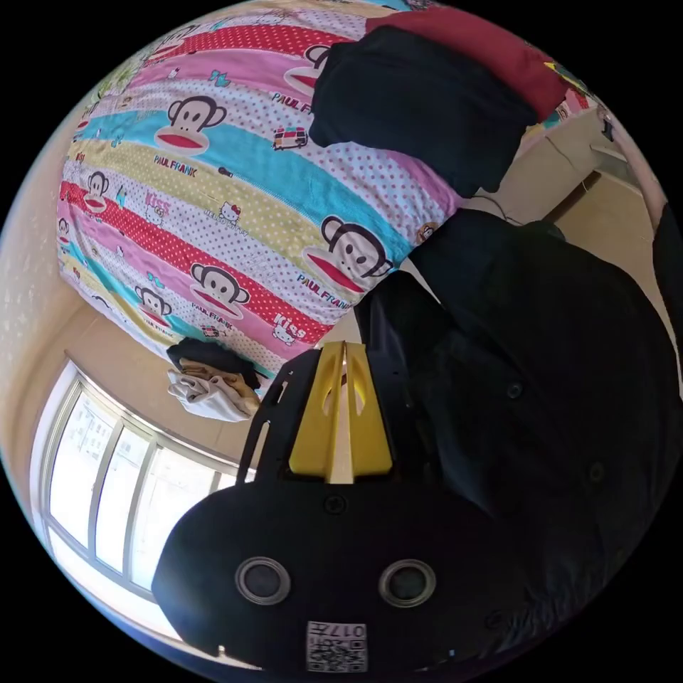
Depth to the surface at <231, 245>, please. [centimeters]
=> 41.9 centimeters
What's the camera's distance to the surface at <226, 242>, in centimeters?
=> 41.0 centimeters
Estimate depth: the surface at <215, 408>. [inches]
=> 24.4 inches
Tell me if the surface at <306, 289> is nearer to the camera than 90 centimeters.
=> Yes
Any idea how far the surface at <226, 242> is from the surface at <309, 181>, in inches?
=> 9.9 inches
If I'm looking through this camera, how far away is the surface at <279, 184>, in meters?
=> 0.322 meters
